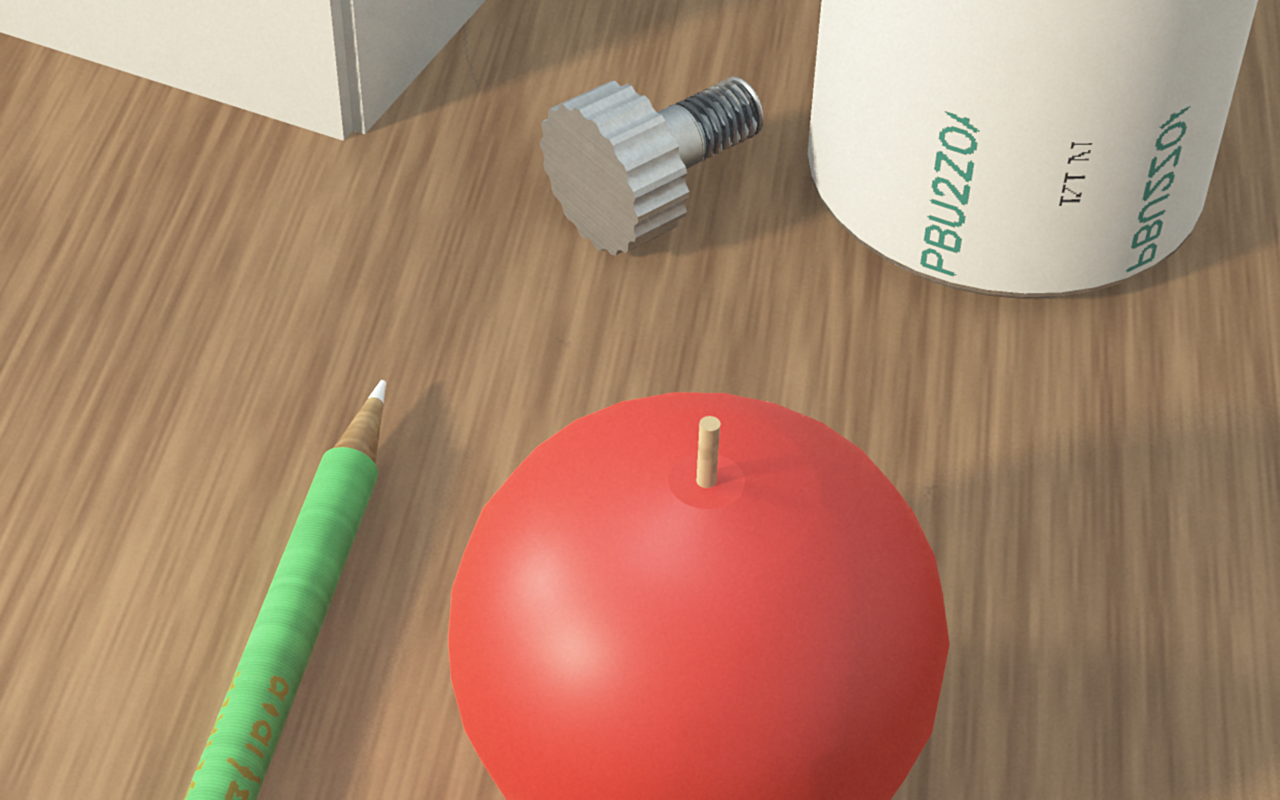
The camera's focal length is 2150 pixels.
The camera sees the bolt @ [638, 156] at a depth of thirty-seven centimetres.
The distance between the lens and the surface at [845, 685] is twenty-six centimetres.
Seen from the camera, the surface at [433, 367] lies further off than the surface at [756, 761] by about eleven centimetres.
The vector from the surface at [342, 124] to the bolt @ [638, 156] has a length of seven centimetres.
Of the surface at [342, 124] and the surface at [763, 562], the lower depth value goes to the surface at [763, 562].
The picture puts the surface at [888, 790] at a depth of twenty-eight centimetres.
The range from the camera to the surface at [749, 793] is twenty-six centimetres.
